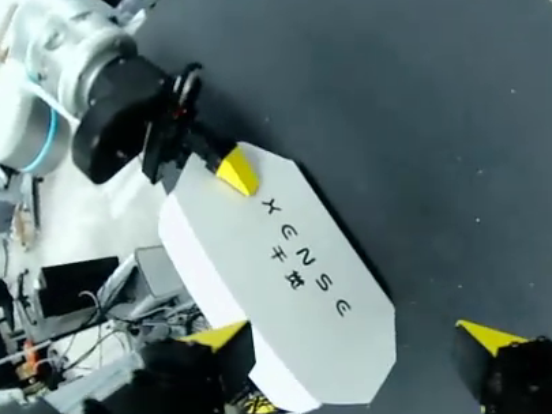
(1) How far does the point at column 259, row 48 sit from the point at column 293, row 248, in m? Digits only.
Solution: 0.300
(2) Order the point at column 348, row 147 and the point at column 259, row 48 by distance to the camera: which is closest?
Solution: point at column 348, row 147
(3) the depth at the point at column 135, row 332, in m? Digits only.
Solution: 1.134
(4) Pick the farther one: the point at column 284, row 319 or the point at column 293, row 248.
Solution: point at column 293, row 248
